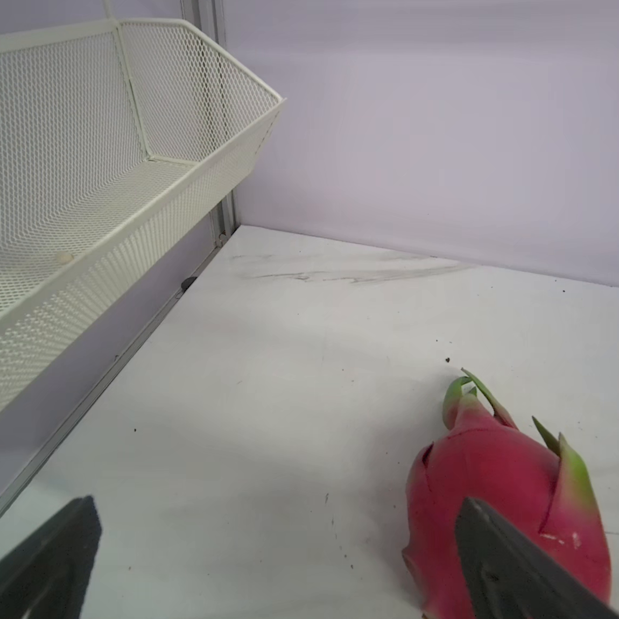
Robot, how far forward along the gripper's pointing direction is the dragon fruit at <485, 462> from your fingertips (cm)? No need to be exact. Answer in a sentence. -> Looking down the gripper's axis, the fingertips are behind the dragon fruit at <485, 462> by 6 centimeters.
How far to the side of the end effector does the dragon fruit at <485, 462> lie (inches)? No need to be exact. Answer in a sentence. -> Laterally, the dragon fruit at <485, 462> lies away from the gripper tips by 4 inches right.
